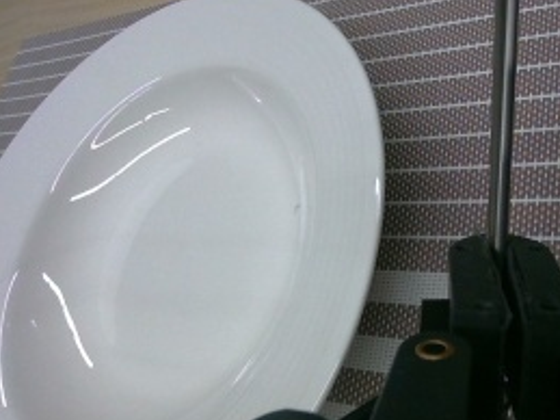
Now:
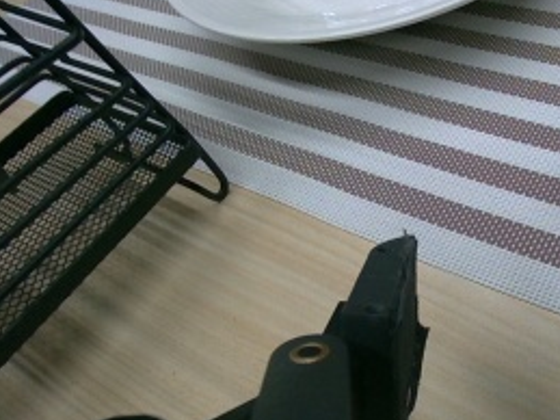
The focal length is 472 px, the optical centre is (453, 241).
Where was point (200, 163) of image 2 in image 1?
out of view
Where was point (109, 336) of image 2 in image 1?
out of view
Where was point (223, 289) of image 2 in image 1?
out of view
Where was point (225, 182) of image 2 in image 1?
out of view
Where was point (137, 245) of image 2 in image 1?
out of view
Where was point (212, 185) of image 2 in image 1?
out of view
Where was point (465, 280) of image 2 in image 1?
out of view
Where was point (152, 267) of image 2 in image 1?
out of view
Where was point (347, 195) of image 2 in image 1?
out of view
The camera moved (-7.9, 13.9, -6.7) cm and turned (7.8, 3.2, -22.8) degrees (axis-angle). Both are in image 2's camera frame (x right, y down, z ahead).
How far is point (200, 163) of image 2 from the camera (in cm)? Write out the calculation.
Match in image 1: out of view, so can't triangulate
Depth by eye ≈ 20.0 cm
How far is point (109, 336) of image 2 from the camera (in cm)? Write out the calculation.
Match in image 1: out of view, so can't triangulate
Depth by eye ≈ 16.3 cm
